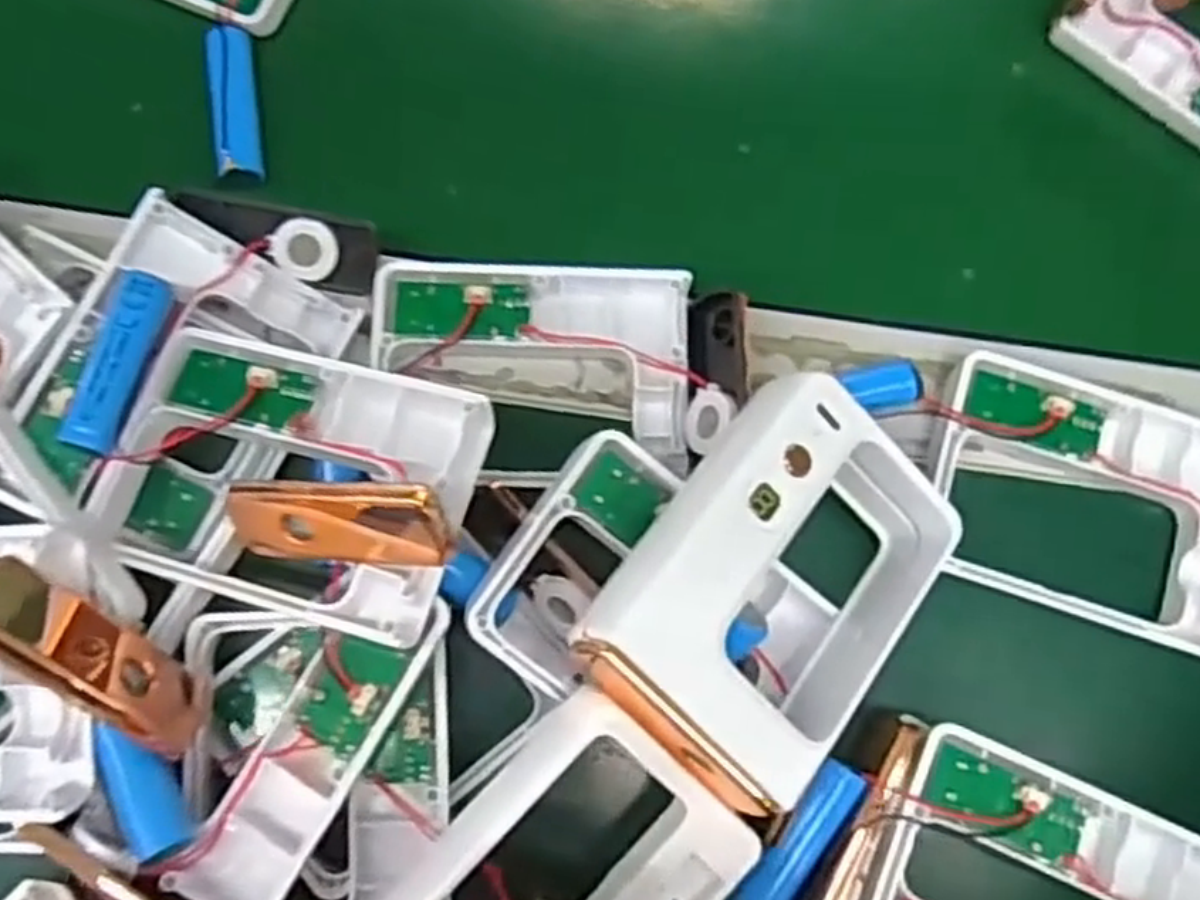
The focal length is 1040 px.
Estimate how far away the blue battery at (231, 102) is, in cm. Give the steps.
Endpoints: (227, 25), (242, 178)
True size ≈ 4.9 cm
Size in the image = √((242 − 227)² + (178 − 25)²) = 154 px
Distance from the camera = focal length × true size / size in the image = 1040 × 4.9 / 154 = 33.1 cm
